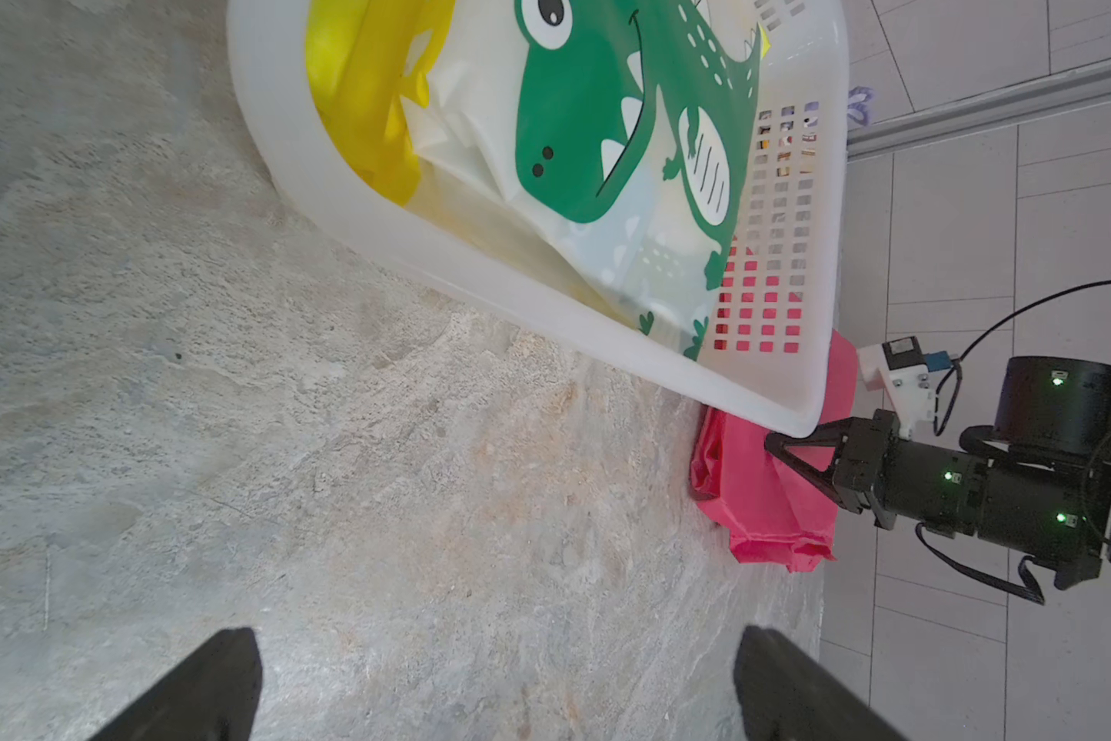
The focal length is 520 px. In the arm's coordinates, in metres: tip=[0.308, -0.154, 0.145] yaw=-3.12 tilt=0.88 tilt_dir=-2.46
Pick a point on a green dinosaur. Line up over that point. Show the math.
Green dinosaur: at (610, 15)
Where the gripper would land: (258, 499)
Gap right in the picture ≈ 0.096 m
Gap up in the picture ≈ 0.170 m
Picture right, in the arm's axes = (cos(yaw), sin(yaw)) = (cos(-3.12), sin(-3.12)) = (-1.000, -0.022)
Picture up, in the arm's axes = (-sin(yaw), cos(yaw)) = (0.022, -1.000)
Move = gap right × picture right + gap up × picture up = 0.096 × (-1.000, -0.022) + 0.170 × (0.022, -1.000) = (-0.092, -0.172) m
New position = tip + move = (0.308, -0.154) + (-0.092, -0.172) = (0.216, -0.326) m
Length of the move = √((-0.092)² + (-0.172)²) = 0.195 m
Lined up already (within 0.02 m)? 0.195 ≥ 0.02, so no
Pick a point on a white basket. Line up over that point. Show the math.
White basket: at (760, 371)
Where the gripper would land: (258, 499)
Gap right in the picture ≈ 0.281 m
Gap up in the picture ≈ 0.040 m
Picture right, in the arm's axes = (cos(yaw), sin(yaw)) = (cos(-3.12), sin(-3.12)) = (-1.000, -0.022)
Picture up, in the arm's axes = (-sin(yaw), cos(yaw)) = (0.022, -1.000)
Move = gap right × picture right + gap up × picture up = 0.281 × (-1.000, -0.022) + 0.040 × (0.022, -1.000) = (-0.280, -0.046) m
New position = tip + move = (0.308, -0.154) + (-0.280, -0.046) = (0.028, -0.200) m
Length of the move = √((-0.280)² + (-0.046)²) = 0.284 m
Lined up already (within 0.02 m)? 0.284 ≥ 0.02, so no
